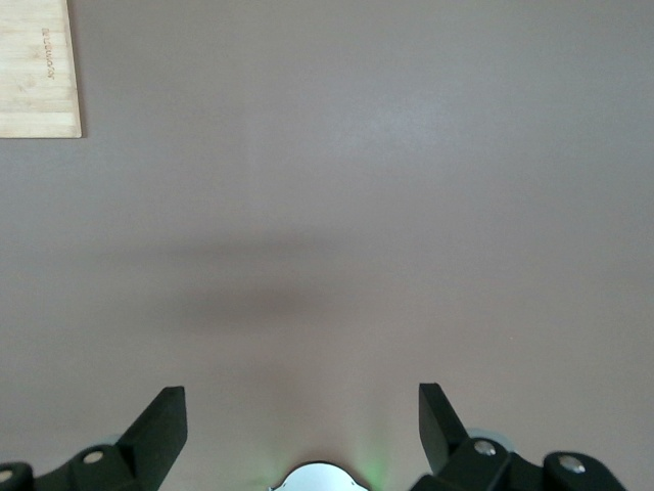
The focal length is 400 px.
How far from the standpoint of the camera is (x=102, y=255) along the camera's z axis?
0.651 metres

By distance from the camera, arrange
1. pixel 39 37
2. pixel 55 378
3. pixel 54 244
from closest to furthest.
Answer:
1. pixel 39 37
2. pixel 54 244
3. pixel 55 378

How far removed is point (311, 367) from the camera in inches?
26.81

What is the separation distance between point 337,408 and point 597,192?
556 mm

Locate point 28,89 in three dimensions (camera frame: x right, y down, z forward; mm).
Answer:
(-459, -240, 597)

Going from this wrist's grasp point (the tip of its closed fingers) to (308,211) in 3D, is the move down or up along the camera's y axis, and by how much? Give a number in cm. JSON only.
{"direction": "up", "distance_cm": 11.7}

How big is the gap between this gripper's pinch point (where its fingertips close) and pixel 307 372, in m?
0.543

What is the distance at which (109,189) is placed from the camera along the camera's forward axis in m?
0.632

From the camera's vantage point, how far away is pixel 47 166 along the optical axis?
2.054ft

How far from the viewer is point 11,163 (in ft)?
2.053

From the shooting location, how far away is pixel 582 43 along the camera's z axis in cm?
57.8

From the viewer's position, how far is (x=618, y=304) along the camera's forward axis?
649 mm

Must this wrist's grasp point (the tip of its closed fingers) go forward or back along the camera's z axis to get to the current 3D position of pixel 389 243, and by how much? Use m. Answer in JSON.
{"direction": "forward", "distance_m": 0.476}

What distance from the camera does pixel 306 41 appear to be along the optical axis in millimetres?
586

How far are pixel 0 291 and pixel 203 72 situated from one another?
50.6cm

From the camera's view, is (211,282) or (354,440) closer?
(211,282)

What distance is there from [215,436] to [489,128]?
70.0 centimetres

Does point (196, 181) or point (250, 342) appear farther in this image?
point (250, 342)

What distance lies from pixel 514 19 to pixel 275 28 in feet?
1.155

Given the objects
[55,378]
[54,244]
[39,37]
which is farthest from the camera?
[55,378]

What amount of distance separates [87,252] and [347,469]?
1.942 ft

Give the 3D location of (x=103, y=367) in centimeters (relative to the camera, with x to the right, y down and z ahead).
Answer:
(-39.7, 21.2, 68.8)

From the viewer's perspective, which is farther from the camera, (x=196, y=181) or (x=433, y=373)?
(x=433, y=373)

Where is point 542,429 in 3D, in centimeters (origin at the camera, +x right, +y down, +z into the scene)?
(37.6, 32.2, 69.3)

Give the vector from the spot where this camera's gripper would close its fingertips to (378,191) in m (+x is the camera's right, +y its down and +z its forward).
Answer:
(0.088, -0.147, 0.461)

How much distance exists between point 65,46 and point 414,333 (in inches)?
27.70

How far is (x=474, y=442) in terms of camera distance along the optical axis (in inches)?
4.25
